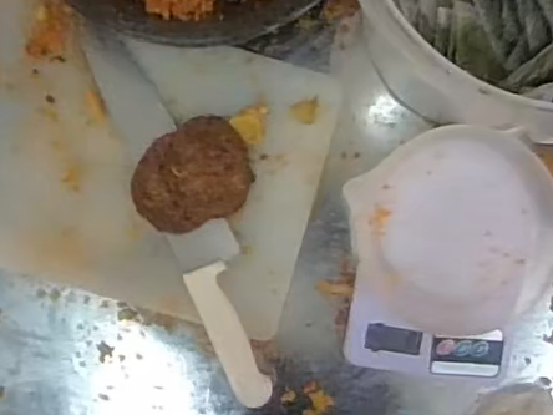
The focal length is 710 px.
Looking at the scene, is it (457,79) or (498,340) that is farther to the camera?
(498,340)

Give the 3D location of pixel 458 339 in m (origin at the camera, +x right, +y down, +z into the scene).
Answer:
(0.153, 0.110, 0.581)

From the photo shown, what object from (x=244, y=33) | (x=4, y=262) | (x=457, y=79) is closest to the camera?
(x=457, y=79)

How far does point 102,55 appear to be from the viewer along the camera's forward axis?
611 mm

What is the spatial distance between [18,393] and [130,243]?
168 mm

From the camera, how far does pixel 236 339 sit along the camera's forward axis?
0.593 meters

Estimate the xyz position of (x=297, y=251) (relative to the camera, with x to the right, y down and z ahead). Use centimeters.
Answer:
(1.8, 3.8, 60.8)

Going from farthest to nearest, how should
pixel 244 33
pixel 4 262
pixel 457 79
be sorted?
pixel 4 262 > pixel 244 33 > pixel 457 79

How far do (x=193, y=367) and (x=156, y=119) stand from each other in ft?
0.700

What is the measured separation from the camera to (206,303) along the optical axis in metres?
0.592

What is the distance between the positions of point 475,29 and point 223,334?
1.019 feet

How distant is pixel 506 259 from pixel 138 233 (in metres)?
0.307

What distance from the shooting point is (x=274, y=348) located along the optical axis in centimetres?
61.3

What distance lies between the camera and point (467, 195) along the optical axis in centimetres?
55.8

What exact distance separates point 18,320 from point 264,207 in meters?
0.238

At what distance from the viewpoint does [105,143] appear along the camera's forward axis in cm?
61.8

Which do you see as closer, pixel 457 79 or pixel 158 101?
pixel 457 79

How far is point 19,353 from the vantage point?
24.82 inches

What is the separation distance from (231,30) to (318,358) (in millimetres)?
278

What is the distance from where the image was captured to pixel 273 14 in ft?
1.860

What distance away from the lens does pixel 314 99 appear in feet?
1.953

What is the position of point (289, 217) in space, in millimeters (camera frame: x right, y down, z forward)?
(12, 9, 607)

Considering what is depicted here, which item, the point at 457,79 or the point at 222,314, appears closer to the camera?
the point at 457,79
